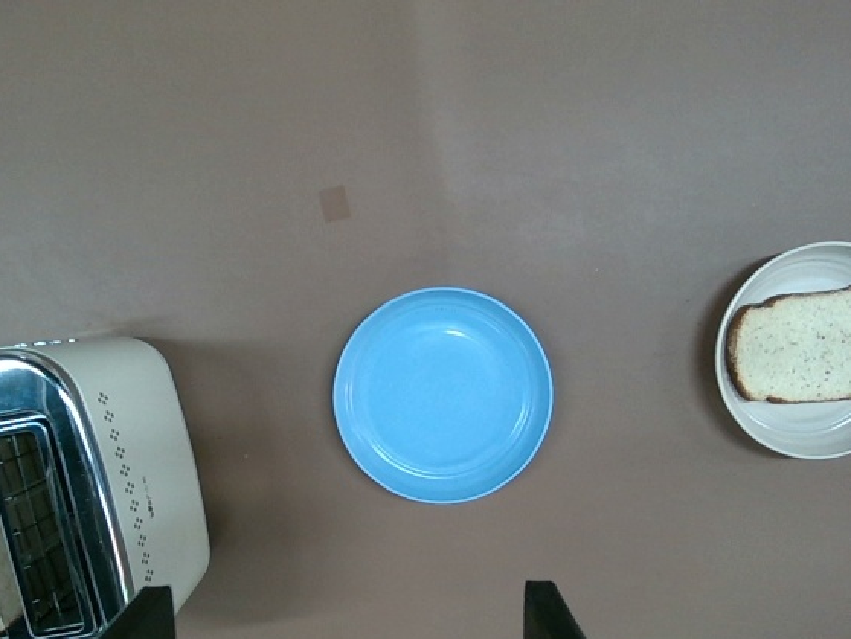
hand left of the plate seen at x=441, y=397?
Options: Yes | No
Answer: Yes
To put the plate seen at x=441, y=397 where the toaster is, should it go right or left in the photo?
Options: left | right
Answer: left
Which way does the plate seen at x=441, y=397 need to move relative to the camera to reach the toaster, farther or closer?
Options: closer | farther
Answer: closer
